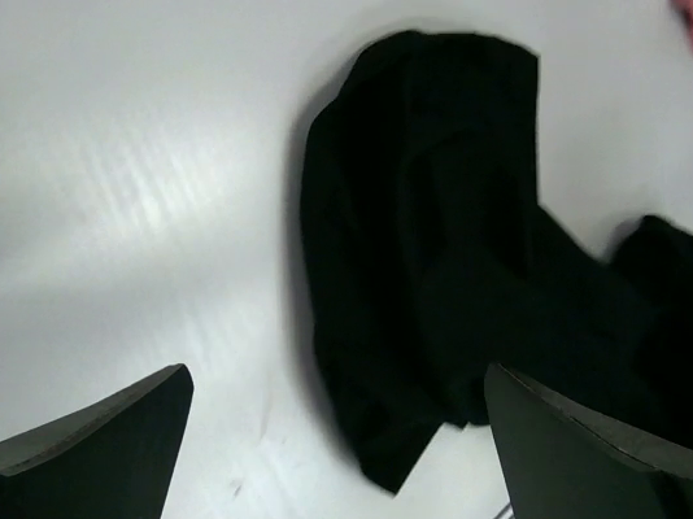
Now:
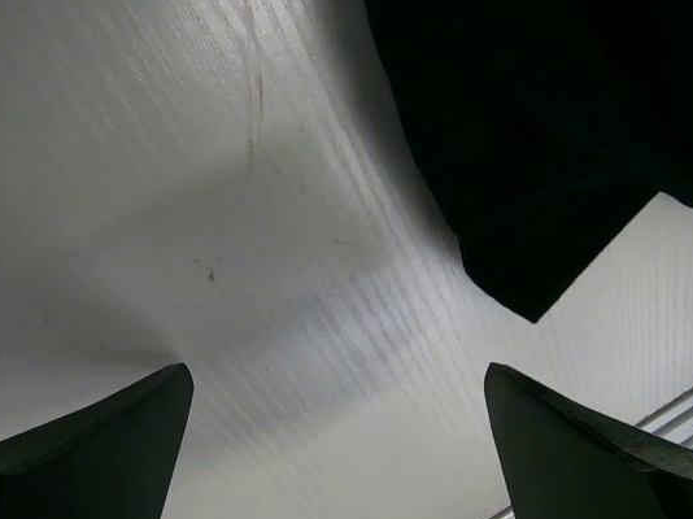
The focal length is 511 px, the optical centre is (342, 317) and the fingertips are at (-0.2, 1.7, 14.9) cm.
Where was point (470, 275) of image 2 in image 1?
[364, 472]
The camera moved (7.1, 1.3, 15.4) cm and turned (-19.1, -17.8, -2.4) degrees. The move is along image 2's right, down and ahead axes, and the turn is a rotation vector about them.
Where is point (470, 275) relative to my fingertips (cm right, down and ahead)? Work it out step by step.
Same point in image 1: (364, 472)
Lens distortion: small
Without the rotation = (364, 472) rotated by (19.1, 17.8, 2.4) degrees = (524, 304)
Parallax in x = 524 - 470 = 54 px
Pixels from centre = 524 - 342 = 182 px
Depth = (focal length · move right - pixels from centre · move ahead) / parallax = (511 · 7.1 - 182 · 15.4) / 54 = (3628.1 - 2802.8) / 54 = 825.3 / 54 = 15.3 cm
Right of the camera = (x - centre x) · depth / focal length = (470 - 342) · 15.3 / 511 = 3.8 cm
Down from the camera = (y - centre y) · depth / focal length = (275 - 317) · 15.3 / 511 = -1.3 cm
Offset = (right, down, depth) - fingertips = (3.8, -1.3, 15.3) - (-0.2, 1.7, 14.9) = (4.0, -3.0, 0.4) cm
Would the fingertips close on that exact spot? no
